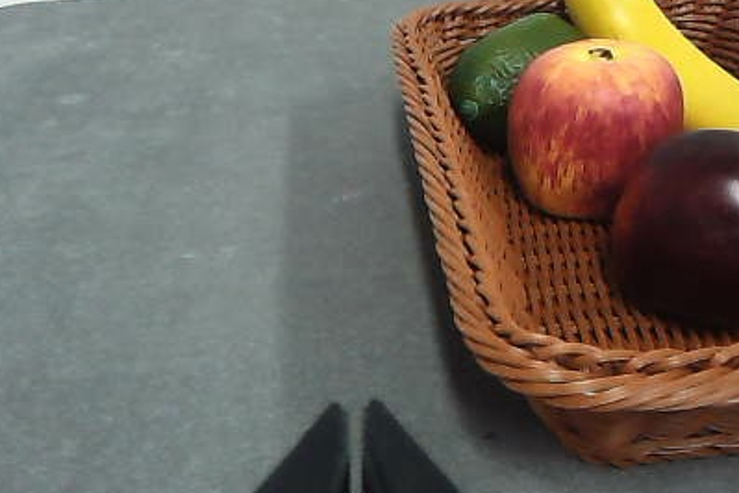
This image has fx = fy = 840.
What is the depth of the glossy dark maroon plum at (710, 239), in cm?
28.0
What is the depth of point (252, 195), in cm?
41.0
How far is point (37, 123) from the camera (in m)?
0.498
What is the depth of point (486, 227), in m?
0.297
